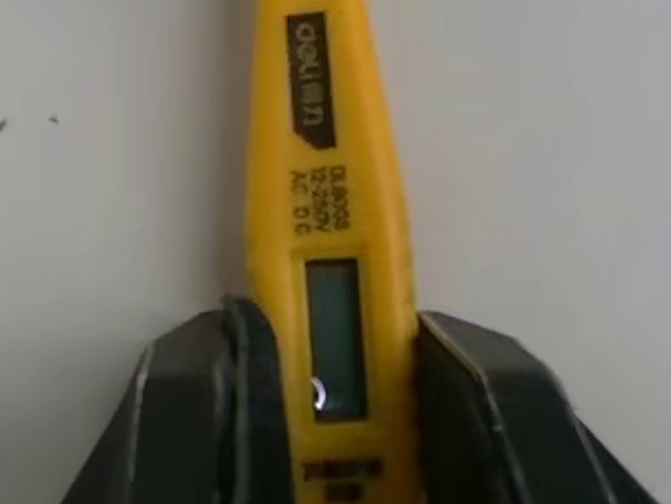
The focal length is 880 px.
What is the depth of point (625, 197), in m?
0.097
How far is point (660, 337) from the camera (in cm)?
9.6
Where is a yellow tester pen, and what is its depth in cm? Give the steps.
Pixel: (324, 103)
Opposite edges: (253, 281), (411, 266)
Apparent size = sqrt((411 - 253)**2 + (281 - 266)**2) = 159 px
Real size ~ 1.7 cm
Depth = focal length * real size / apparent size = 880 * 1.7 / 159 = 9.4 cm
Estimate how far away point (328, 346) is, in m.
0.092
